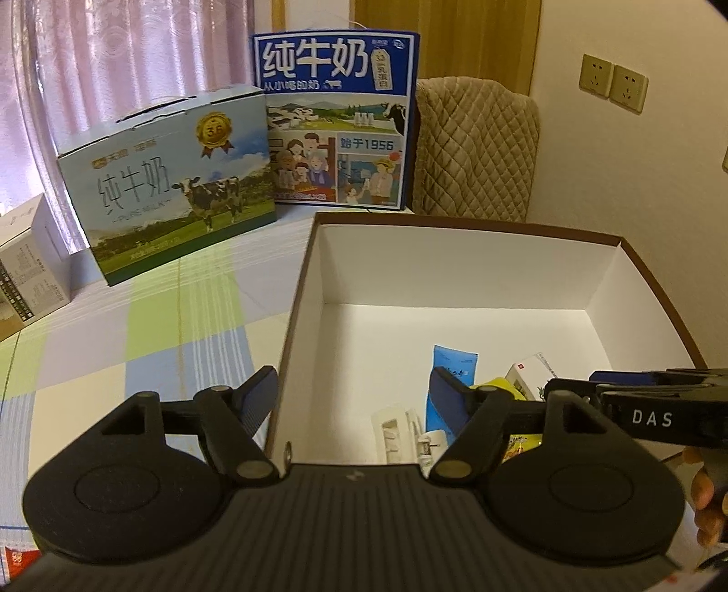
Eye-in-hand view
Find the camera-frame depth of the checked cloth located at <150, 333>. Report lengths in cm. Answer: 33.8 cm.
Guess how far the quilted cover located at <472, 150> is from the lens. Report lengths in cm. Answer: 62.8 cm.
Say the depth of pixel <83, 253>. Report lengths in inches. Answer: 17.3 in.
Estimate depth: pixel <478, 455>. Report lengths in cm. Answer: 6.4 cm.
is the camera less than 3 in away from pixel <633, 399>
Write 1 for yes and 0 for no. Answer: 0
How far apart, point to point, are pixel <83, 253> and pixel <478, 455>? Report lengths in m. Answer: 0.626 m.
